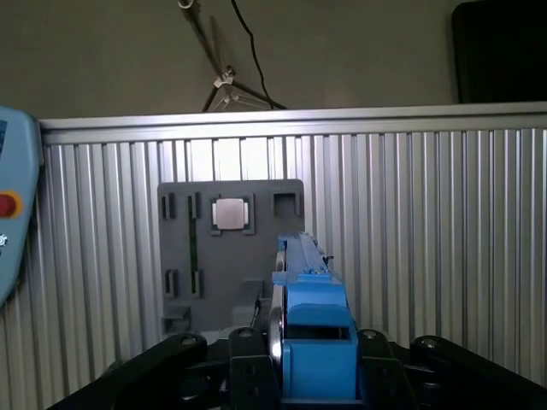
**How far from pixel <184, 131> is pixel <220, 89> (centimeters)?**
The distance is about 69.7 centimeters.

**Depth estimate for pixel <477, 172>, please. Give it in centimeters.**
About 48.5 centimeters.

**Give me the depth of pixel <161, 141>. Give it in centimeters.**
It's roughly 47.8 centimeters from the lens.

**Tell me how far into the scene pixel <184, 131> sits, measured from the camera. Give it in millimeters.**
475 millimeters or so.

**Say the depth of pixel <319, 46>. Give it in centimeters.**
It's about 124.6 centimeters away.

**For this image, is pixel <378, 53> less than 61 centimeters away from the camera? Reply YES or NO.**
NO

